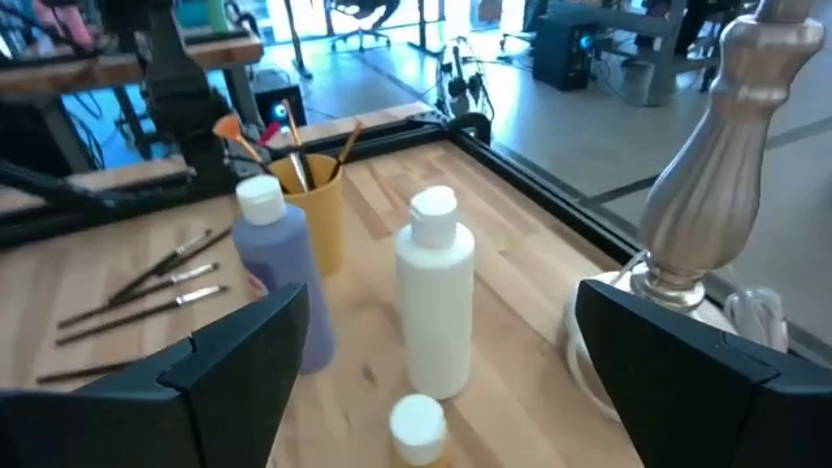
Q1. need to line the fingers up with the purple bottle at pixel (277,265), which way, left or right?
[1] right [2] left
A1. [2]

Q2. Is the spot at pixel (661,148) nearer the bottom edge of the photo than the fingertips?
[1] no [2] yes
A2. [1]

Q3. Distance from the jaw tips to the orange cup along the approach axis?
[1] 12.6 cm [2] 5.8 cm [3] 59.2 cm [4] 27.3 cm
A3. [4]

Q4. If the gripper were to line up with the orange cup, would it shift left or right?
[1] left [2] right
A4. [1]

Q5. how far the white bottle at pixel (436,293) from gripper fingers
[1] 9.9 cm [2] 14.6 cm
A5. [2]

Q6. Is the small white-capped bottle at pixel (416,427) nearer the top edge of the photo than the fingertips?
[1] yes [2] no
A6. [2]

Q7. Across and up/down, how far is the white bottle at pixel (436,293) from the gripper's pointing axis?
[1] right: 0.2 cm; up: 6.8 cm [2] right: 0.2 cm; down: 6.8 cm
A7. [2]

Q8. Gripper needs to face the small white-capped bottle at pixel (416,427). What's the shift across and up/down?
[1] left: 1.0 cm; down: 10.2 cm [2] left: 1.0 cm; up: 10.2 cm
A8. [1]

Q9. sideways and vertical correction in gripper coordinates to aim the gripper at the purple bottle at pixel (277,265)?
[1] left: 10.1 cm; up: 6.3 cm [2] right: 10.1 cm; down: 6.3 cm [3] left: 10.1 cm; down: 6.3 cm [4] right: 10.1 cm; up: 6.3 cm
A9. [3]

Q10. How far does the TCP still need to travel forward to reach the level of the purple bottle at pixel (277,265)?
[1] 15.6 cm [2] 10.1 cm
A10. [1]

